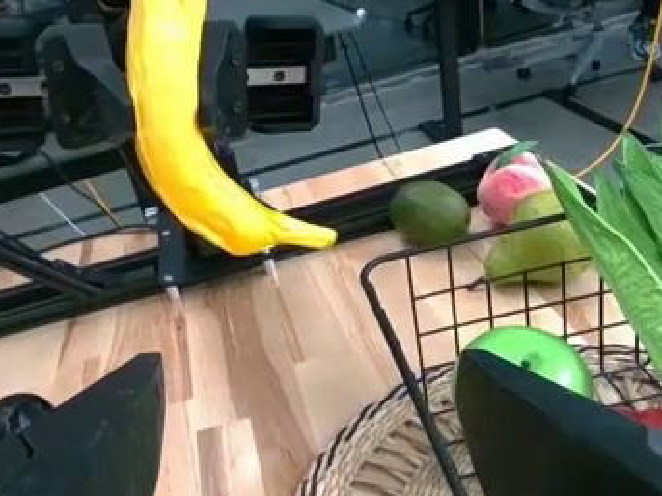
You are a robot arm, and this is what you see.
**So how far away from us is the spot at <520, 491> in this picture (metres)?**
Approximately 0.09 meters

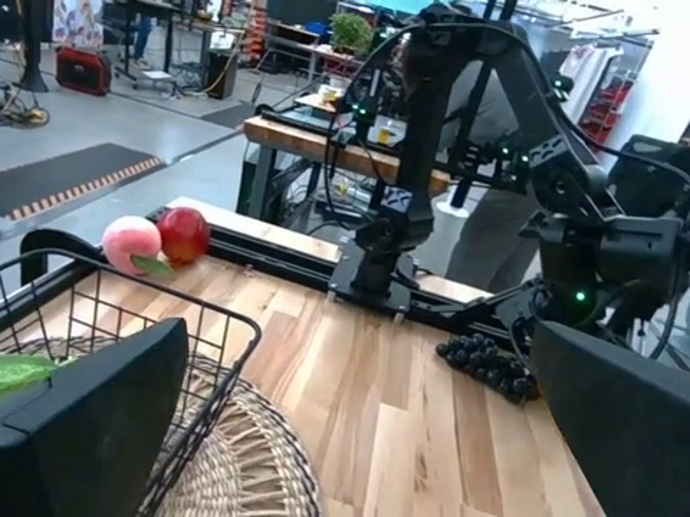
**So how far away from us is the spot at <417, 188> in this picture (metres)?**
Approximately 0.66 meters

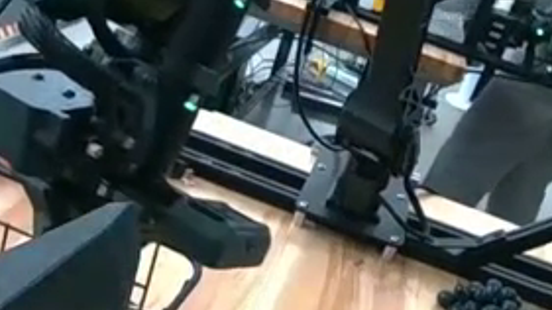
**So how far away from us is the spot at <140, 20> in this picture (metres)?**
Approximately 0.28 meters

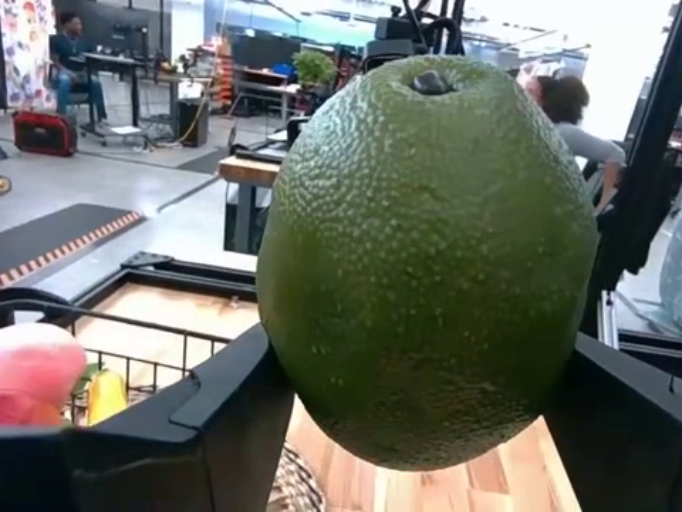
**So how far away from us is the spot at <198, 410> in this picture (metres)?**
Approximately 0.06 meters

